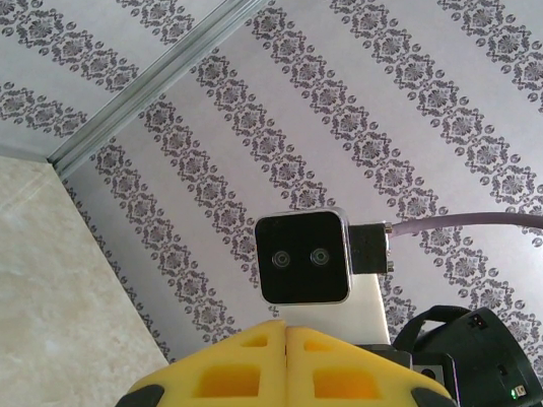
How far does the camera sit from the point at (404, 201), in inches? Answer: 25.4
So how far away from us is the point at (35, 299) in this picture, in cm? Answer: 52.0
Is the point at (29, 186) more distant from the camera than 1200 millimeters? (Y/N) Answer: N
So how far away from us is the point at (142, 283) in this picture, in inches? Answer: 29.6
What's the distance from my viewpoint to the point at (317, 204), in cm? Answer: 68.2
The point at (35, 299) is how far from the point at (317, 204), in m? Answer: 0.433
